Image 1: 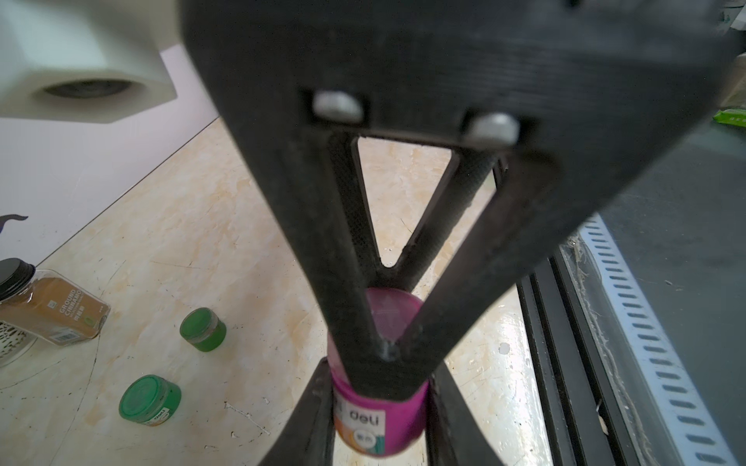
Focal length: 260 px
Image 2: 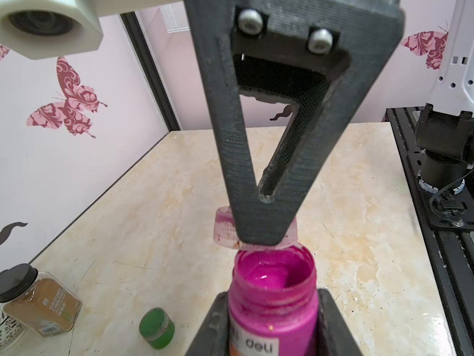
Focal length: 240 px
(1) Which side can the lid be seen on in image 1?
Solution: left
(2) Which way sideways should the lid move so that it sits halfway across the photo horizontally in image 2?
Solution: right
